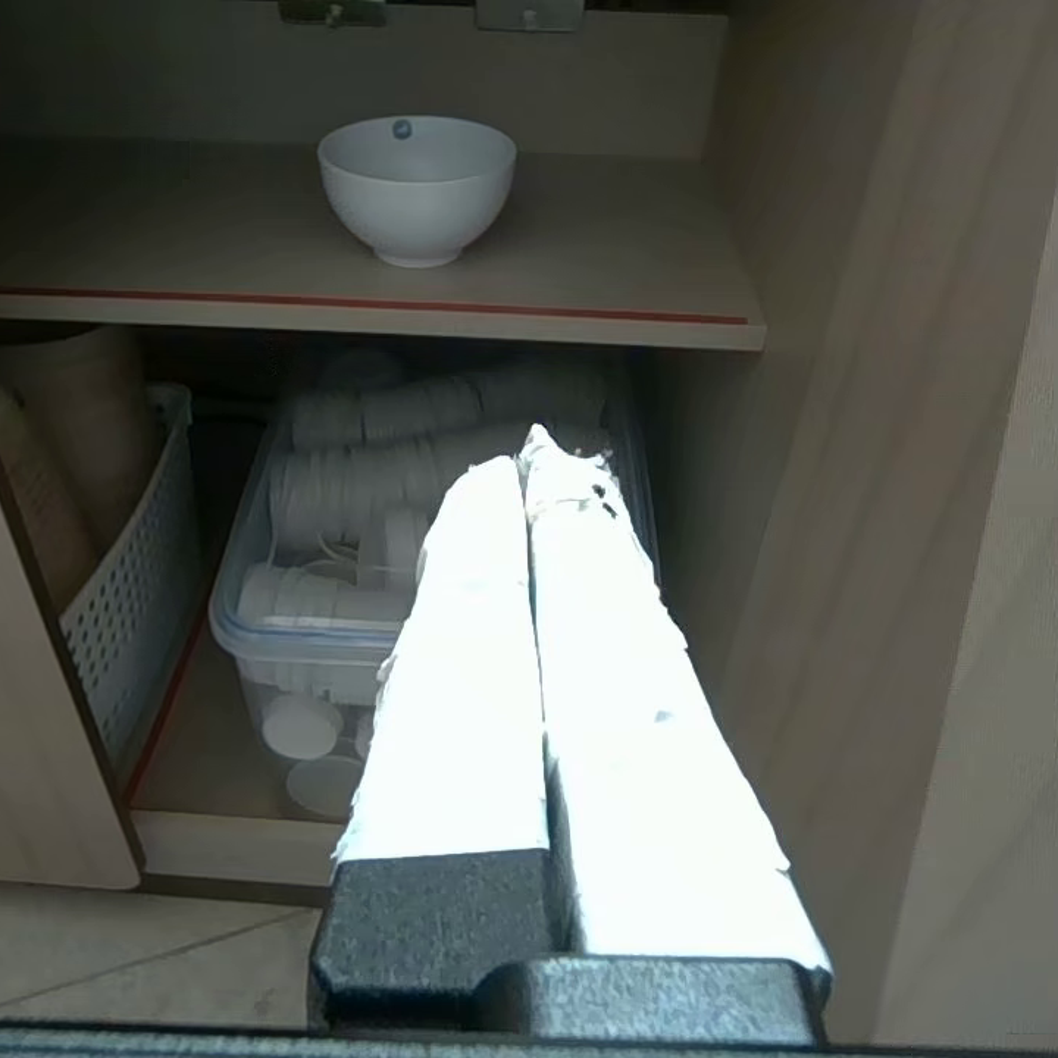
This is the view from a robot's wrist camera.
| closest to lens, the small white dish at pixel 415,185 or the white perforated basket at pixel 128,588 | the small white dish |
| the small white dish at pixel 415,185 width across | 10.8cm |
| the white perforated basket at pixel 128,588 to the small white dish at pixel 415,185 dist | 41.1cm |
